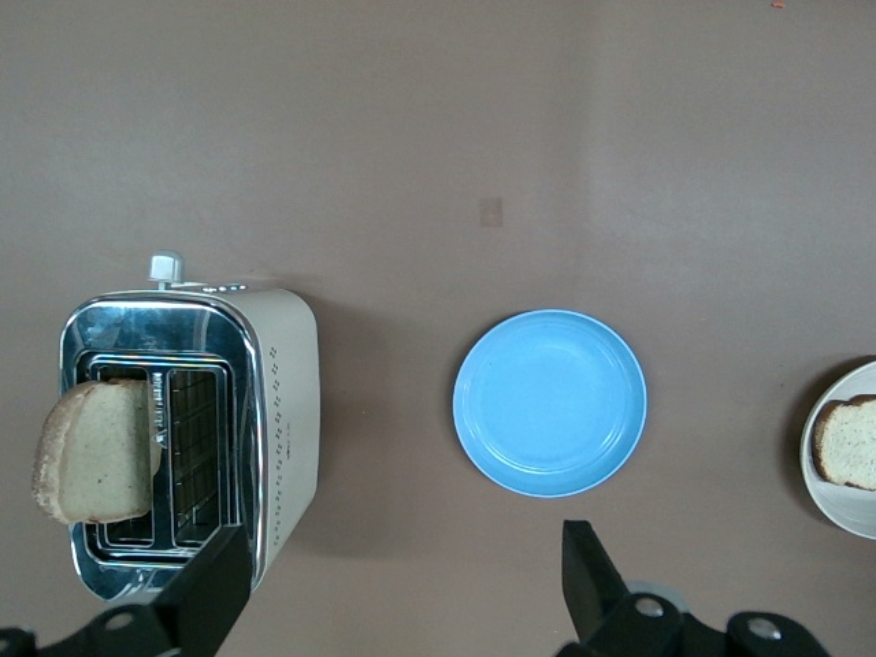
If this photo were mirrored left to right, would the toaster end up on the left half?
Answer:
no
For a narrow frame that holds only half the photo, left or right, which half should go in so the toaster is excluded?
Answer:
right
